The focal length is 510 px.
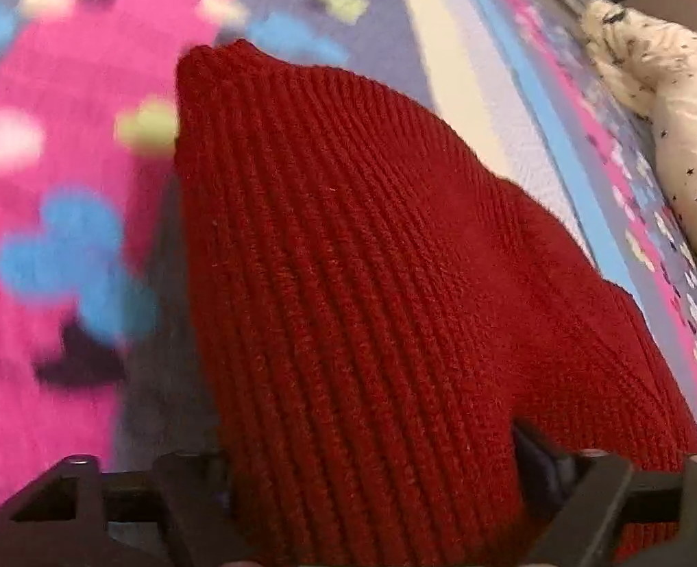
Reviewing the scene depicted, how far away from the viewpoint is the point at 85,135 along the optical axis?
21.4cm

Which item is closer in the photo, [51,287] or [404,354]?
[404,354]

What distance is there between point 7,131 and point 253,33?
20.8cm

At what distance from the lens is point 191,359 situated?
0.19m

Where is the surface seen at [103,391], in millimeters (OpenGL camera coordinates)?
(-89, -37, -166)

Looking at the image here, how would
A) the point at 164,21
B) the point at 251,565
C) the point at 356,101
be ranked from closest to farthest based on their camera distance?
the point at 251,565 < the point at 356,101 < the point at 164,21

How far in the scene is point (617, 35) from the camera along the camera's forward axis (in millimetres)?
1263

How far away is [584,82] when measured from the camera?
1096 mm

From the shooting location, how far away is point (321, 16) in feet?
1.37

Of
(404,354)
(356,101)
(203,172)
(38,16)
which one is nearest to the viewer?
(404,354)

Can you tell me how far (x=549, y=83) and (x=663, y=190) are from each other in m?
0.45

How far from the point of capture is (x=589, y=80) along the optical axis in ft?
3.84

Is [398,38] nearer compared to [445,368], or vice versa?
[445,368]

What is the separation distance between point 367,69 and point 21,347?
13.78 inches

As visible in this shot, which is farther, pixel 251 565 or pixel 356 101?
pixel 356 101

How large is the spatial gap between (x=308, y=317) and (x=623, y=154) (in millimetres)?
1040

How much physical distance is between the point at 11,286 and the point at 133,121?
112 millimetres

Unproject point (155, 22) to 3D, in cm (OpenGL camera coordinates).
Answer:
(-12.8, 16.8, -28.3)

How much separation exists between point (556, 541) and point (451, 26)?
702 mm

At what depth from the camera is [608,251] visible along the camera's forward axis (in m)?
0.55

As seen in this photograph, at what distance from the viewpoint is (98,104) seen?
0.23 meters

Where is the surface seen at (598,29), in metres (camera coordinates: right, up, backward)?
(0.757, 0.804, -1.310)

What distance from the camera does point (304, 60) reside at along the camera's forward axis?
35.8 centimetres
